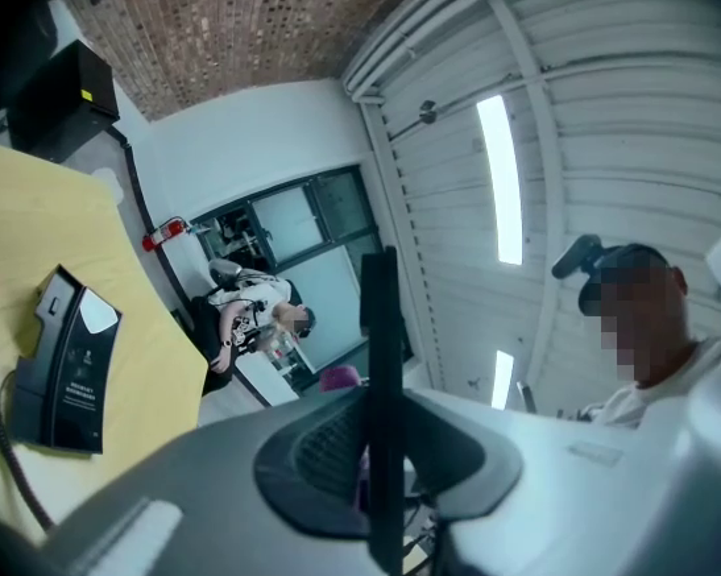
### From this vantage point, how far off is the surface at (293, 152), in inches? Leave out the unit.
73.0

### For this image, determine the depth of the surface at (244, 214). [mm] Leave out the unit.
2051

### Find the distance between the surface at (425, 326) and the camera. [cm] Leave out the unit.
322.6

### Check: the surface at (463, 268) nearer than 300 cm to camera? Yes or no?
Yes

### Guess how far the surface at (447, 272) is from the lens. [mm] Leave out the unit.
2412

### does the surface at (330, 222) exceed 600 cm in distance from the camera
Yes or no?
No

